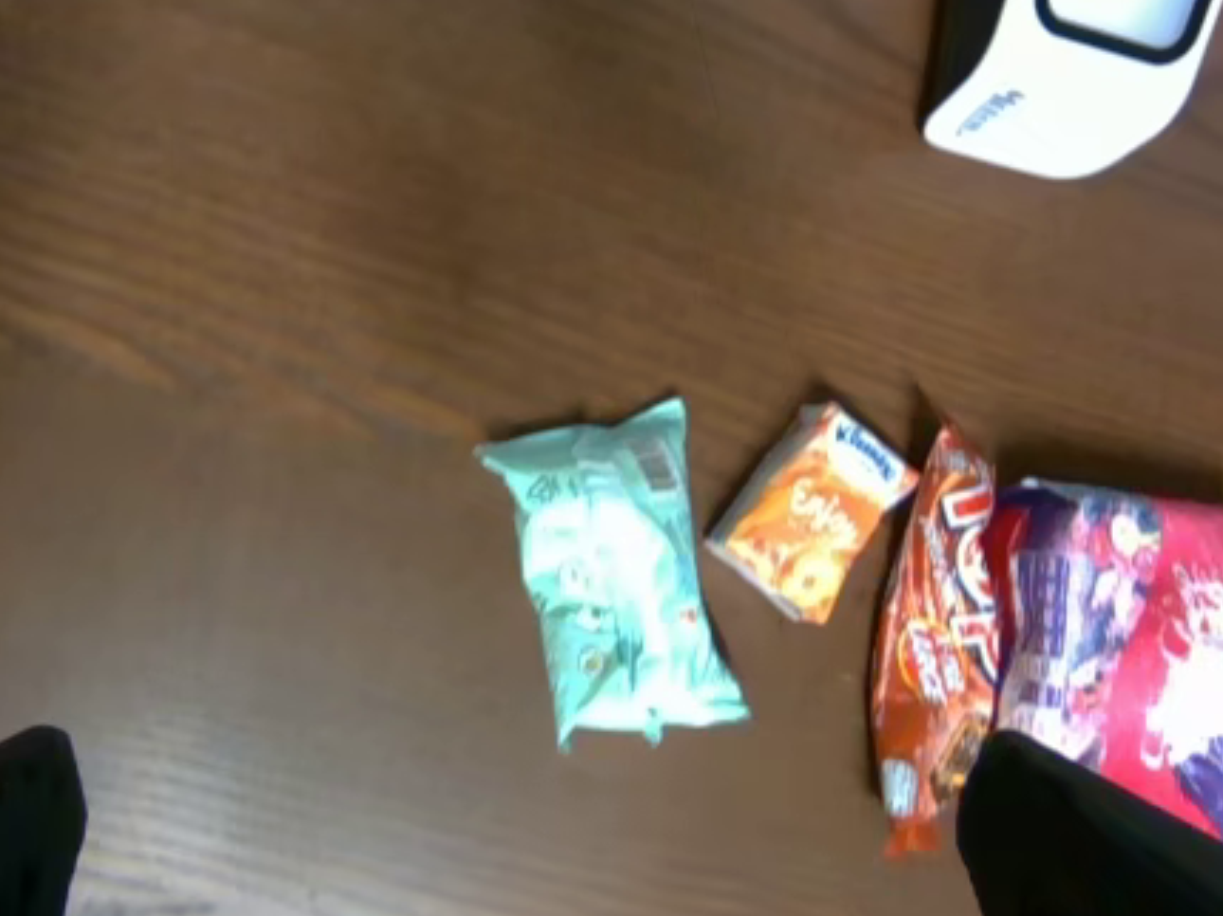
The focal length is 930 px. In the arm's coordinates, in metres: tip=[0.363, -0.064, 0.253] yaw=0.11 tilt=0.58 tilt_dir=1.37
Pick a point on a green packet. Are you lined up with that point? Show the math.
Green packet: pixel (595, 479)
Where the gripper would land: (375, 605)
Error right in the picture ≈ 0.078 m
Error up in the picture ≈ 0.048 m
Picture right, in the arm's axes = (cos(yaw), sin(yaw)) = (cos(0.11), sin(0.11)) = (0.994, 0.110)
Picture up, in the arm's axes = (-sin(yaw), cos(yaw)) = (-0.110, 0.994)
Move = error right × picture right + error up × picture up = 0.078 × (0.994, 0.110) + 0.048 × (-0.110, 0.994) = (0.072, 0.056) m
Target = tip + move = (0.363, -0.064) + (0.072, 0.056) = (0.435, -0.008) m
Length of the move = √(0.072² + 0.056²) = 0.091 m
Lined up (within 0.02 m)? 0.091 ≥ 0.02, so no
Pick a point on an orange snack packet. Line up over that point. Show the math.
Orange snack packet: pixel (834, 479)
Where the gripper would land: (375, 605)
Error right in the picture ≈ 0.170 m
Error up in the picture ≈ 0.050 m
Picture right, in the arm's axes = (cos(yaw), sin(yaw)) = (cos(0.11), sin(0.11)) = (0.994, 0.110)
Picture up, in the arm's axes = (-sin(yaw), cos(yaw)) = (-0.110, 0.994)
Move = error right × picture right + error up × picture up = 0.170 × (0.994, 0.110) + 0.050 × (-0.110, 0.994) = (0.163, 0.068) m
Target = tip + move = (0.363, -0.064) + (0.163, 0.068) = (0.526, 0.004) m
Length of the move = √(0.163² + 0.068²) = 0.177 m
Lined up already (within 0.02 m)? 0.177 ≥ 0.02, so no
